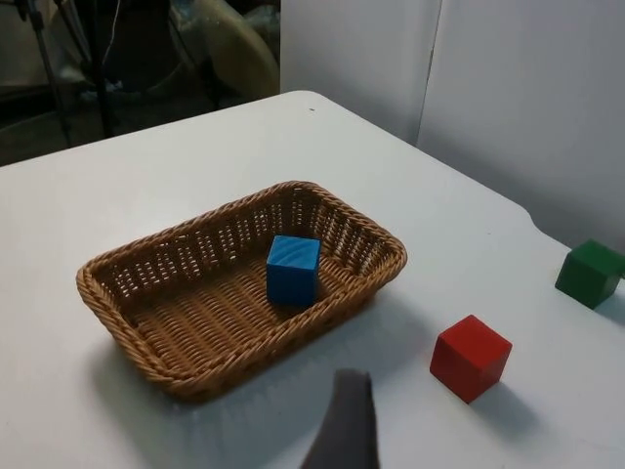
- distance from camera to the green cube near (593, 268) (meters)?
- 0.653m
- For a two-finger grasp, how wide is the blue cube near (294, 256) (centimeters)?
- 5.2cm
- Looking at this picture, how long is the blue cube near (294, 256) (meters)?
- 0.072m
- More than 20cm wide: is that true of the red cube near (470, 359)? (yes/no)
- no
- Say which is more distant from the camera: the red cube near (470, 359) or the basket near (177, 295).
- the basket
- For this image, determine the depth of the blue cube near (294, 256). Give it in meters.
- 0.609m
